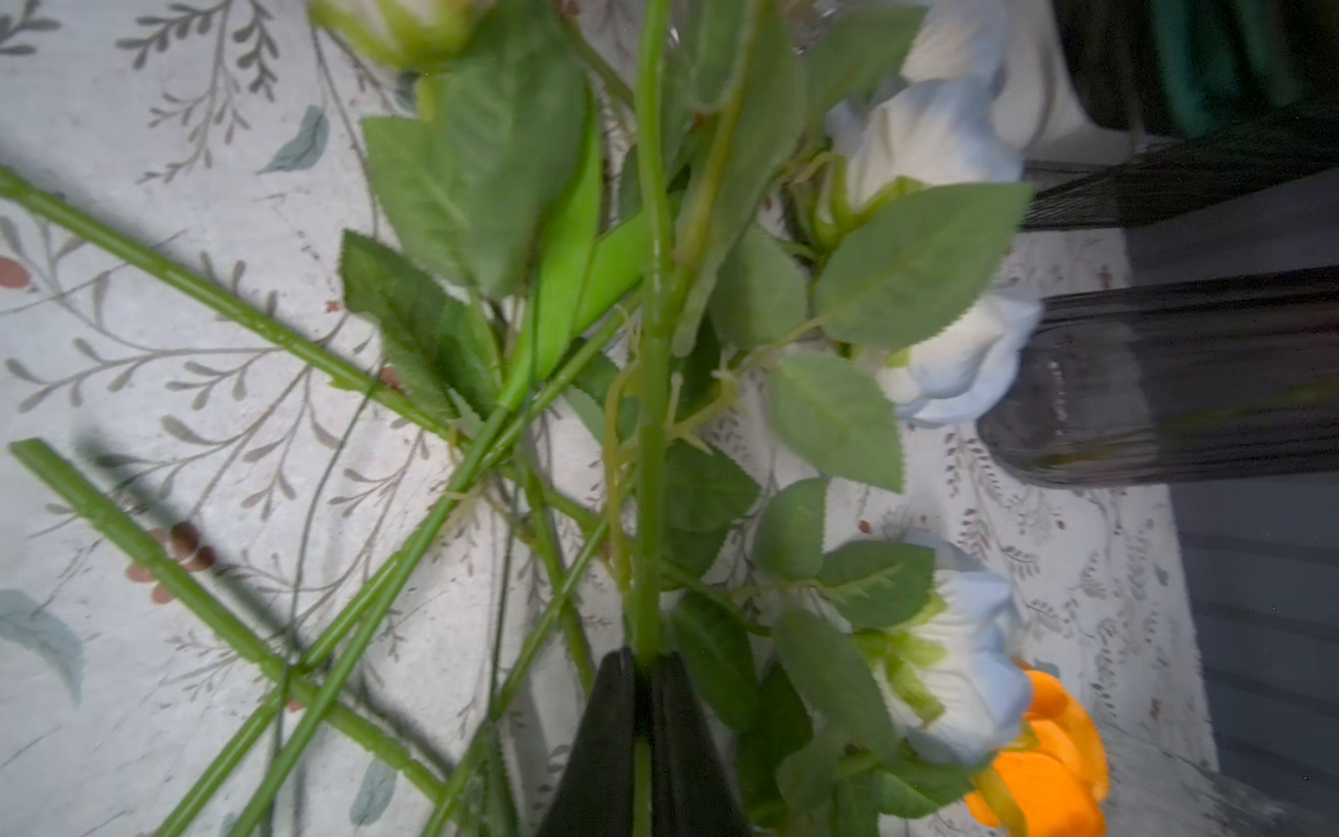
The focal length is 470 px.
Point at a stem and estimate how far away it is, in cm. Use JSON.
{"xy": [169, 268], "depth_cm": 12.4}
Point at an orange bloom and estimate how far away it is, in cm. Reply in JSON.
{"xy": [1057, 780], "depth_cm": 19.8}
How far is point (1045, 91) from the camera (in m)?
0.22
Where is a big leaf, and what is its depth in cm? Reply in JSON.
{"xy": [909, 271], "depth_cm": 14.2}
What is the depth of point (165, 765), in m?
0.12
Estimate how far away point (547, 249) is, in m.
0.15
